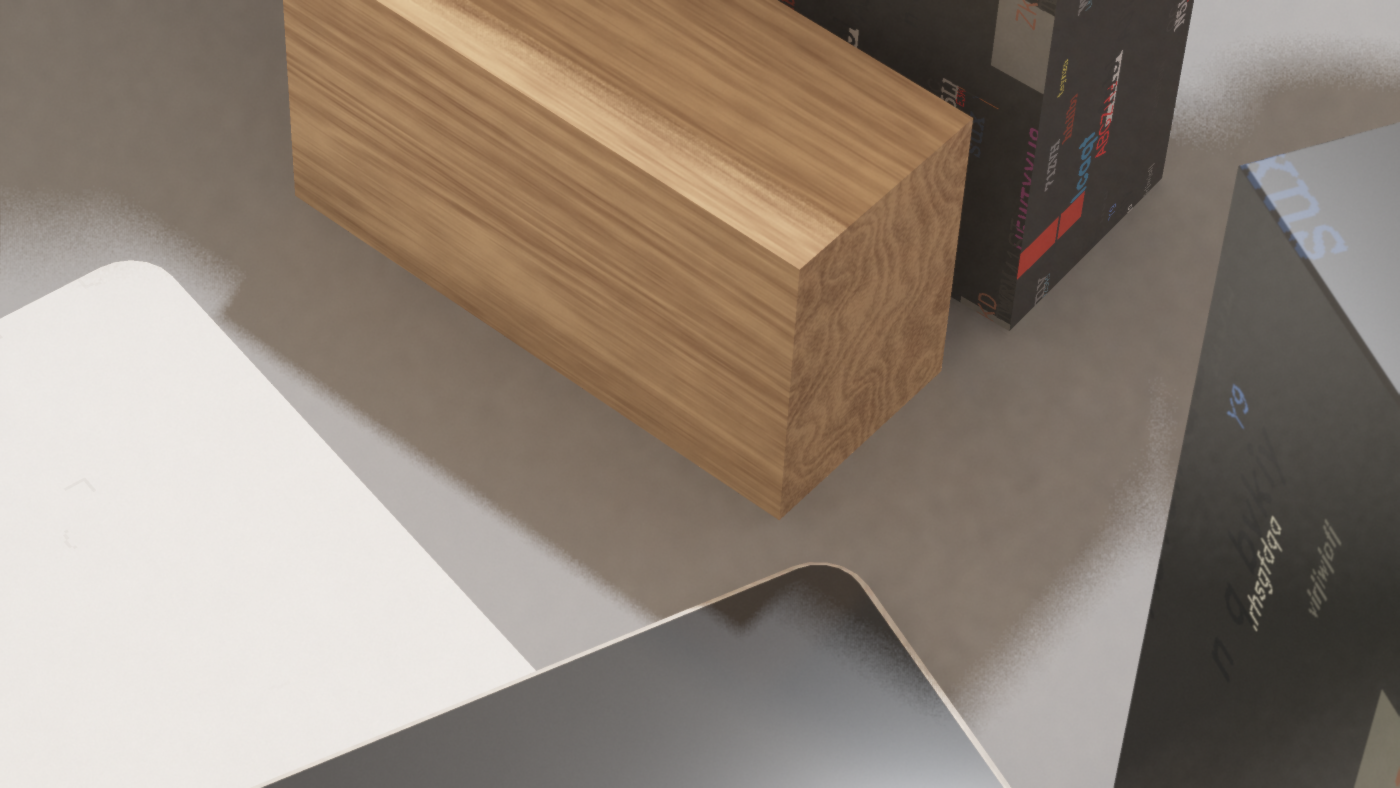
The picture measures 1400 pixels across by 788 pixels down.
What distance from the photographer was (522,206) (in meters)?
0.779

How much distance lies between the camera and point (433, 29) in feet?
2.512

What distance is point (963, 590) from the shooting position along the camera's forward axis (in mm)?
774

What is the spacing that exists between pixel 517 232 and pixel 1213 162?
16.4 centimetres

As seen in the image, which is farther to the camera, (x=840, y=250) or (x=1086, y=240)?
(x=1086, y=240)

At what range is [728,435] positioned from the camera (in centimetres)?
77.8

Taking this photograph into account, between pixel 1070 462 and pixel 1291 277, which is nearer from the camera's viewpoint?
pixel 1291 277

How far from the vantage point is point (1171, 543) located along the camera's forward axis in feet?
2.069

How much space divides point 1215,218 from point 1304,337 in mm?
284

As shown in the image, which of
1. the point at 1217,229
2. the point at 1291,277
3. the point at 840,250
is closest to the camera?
the point at 1291,277

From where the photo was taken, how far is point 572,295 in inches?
30.95

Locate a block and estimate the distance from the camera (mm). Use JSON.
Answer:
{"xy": [652, 206], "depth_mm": 748}

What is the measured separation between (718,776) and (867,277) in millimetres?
101

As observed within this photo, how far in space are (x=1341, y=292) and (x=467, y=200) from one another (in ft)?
0.914

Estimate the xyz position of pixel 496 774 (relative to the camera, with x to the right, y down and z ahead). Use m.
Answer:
(-0.038, 0.071, 0.731)

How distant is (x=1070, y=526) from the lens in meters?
0.786

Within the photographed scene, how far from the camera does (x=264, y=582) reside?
30.27 inches

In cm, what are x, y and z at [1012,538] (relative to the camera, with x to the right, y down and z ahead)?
(6.3, 2.9, 78.3)
